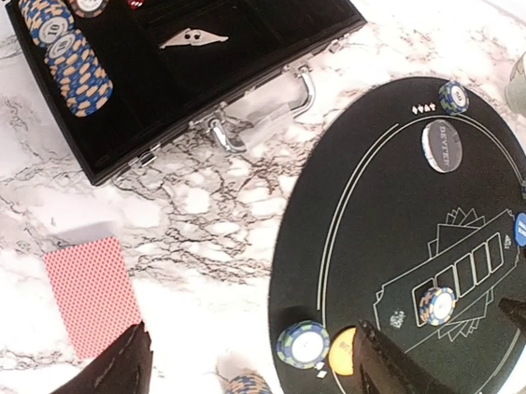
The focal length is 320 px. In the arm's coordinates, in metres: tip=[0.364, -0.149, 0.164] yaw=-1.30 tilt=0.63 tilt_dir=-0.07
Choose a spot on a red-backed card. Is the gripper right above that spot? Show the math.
Red-backed card: pixel (93, 294)
Spot straight below the gripper: (205, 274)
Error right in the image: about -0.087 m
Error up in the image: about -0.014 m
Image right, in the arm's axes = (cos(yaw), sin(yaw)) = (cos(-1.30), sin(-1.30)) = (0.267, -0.964)
Image up, in the arm's axes = (-sin(yaw), cos(yaw)) = (0.964, 0.267)
Move = error right * image right + error up * image up = -0.087 * (0.267, -0.964) + (-0.014) * (0.964, 0.267) = (-0.037, 0.080) m
Target = tip + move = (0.364, -0.149) + (-0.037, 0.080) = (0.327, -0.069) m
Distance to move = sqrt((-0.037)^2 + 0.080^2) = 0.088 m
Lined up (within 0.02 m)? 0.088 >= 0.02, so no
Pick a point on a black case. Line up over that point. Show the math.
Black case: pixel (195, 88)
Spot straight below the gripper: (205, 274)
Error right in the image: about -0.010 m
Error up in the image: about 0.151 m
Image right, in the arm's axes = (cos(yaw), sin(yaw)) = (cos(-1.30), sin(-1.30)) = (0.267, -0.964)
Image up, in the arm's axes = (-sin(yaw), cos(yaw)) = (0.964, 0.267)
Move = error right * image right + error up * image up = -0.010 * (0.267, -0.964) + 0.151 * (0.964, 0.267) = (0.143, 0.050) m
Target = tip + move = (0.364, -0.149) + (0.143, 0.050) = (0.507, -0.099) m
Distance to move = sqrt(0.143^2 + 0.050^2) = 0.151 m
Lined up to begin with (within 0.02 m)? 0.151 >= 0.02, so no
